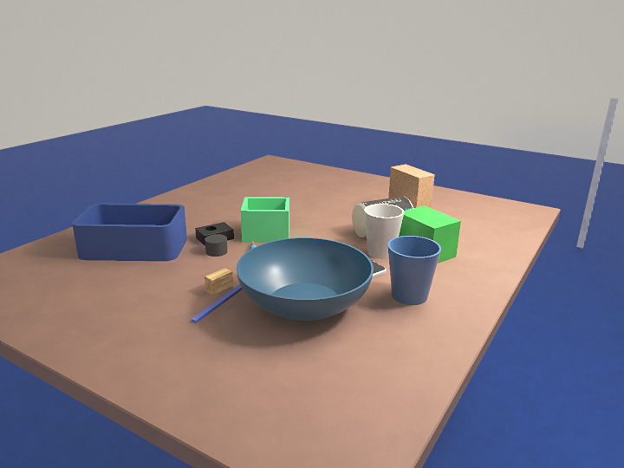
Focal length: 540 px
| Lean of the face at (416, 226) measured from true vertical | 1 deg |
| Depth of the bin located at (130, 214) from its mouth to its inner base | 60 millimetres |
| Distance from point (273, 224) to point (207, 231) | 131 millimetres |
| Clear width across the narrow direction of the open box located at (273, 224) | 65 millimetres |
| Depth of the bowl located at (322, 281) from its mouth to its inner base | 63 millimetres |
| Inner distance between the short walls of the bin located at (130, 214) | 170 millimetres |
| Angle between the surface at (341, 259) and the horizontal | 61 deg |
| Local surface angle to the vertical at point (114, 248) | 0 deg |
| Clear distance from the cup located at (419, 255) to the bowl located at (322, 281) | 30 millimetres |
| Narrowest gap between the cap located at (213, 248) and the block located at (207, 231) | 18 millimetres |
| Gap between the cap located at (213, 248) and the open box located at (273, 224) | 41 millimetres |
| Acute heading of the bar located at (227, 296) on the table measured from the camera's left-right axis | 61 deg |
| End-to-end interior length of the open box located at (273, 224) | 79 millimetres |
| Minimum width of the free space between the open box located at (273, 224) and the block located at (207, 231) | 18 millimetres |
